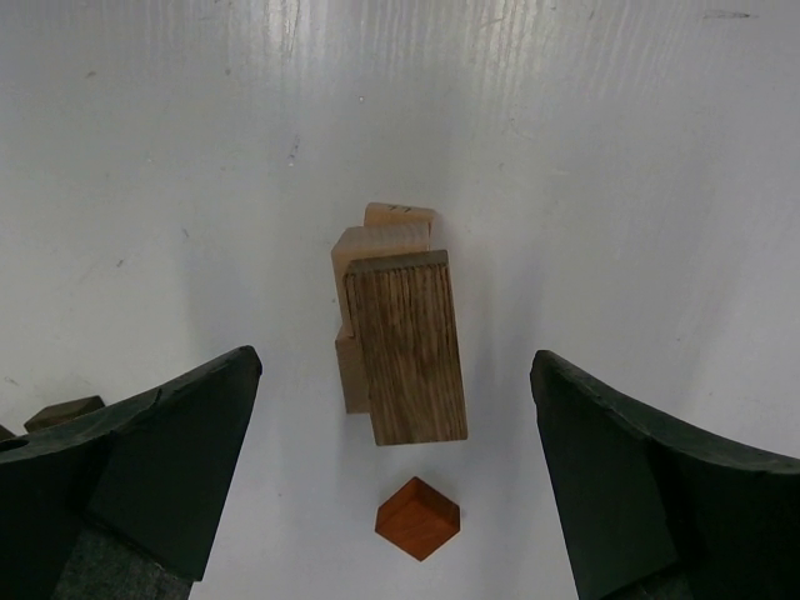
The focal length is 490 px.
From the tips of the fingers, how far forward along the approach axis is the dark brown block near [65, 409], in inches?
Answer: 0.8 inches.
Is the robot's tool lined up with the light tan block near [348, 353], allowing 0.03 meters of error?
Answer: Yep.
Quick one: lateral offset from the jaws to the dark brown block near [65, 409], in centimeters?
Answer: Left: 15.3 centimeters.
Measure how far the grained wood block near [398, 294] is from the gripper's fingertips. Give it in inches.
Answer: 0.9 inches.
